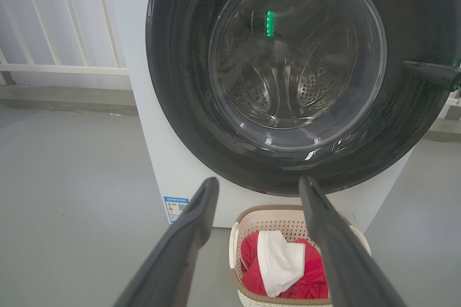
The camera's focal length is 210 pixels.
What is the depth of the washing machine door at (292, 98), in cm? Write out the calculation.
Actual size ~ 52.0 cm
Endpoints: (157, 98), (446, 98)
Size in pixels = 446 - 157 = 289 px
Depth = focal length * actual size / size in pixels = 210 * 52.0 / 289 = 37.8 cm
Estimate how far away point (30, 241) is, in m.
0.586
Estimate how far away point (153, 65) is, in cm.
35.6
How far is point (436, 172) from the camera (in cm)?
104.5
